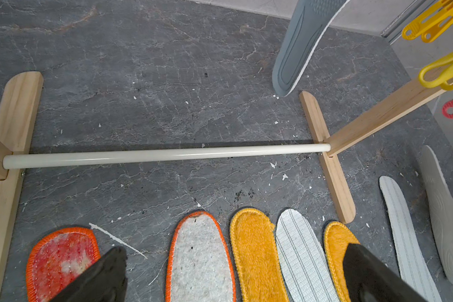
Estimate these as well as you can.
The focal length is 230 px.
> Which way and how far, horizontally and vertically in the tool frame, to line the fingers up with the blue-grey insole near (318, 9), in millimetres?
The in-plane displacement from the gripper axis to the blue-grey insole near (318, 9) amounts to 102 mm to the right and 89 mm up.
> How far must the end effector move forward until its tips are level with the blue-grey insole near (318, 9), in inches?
10.3 in in the pointing direction.
